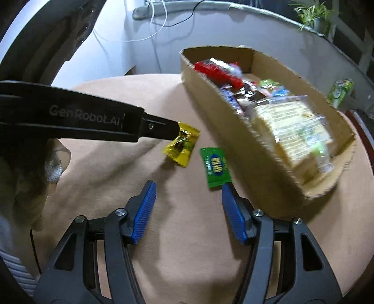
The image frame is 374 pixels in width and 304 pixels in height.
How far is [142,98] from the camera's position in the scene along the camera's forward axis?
217mm

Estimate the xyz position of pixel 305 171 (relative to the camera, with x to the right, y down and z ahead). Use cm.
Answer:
(12.1, 2.4, 11.0)

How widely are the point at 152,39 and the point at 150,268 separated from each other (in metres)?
0.76

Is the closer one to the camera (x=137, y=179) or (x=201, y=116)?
(x=137, y=179)

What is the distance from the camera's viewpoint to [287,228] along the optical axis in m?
0.06

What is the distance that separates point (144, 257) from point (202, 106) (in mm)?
183

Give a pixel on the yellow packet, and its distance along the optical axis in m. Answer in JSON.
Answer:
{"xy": [182, 147], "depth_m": 0.152}

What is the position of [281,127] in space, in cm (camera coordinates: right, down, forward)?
(9.3, -2.0, 12.0)

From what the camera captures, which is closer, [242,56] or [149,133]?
[149,133]

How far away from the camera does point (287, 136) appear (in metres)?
0.12

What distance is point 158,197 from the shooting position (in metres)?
0.12

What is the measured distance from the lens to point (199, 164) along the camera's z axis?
0.477 ft

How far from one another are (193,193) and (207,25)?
0.64 meters

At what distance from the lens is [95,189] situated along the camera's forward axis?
0.420ft

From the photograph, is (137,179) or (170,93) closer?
(137,179)

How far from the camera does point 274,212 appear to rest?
0.313ft

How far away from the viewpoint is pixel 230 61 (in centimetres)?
24.1

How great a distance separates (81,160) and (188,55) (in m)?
0.23

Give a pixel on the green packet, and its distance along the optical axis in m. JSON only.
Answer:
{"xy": [215, 166], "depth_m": 0.140}
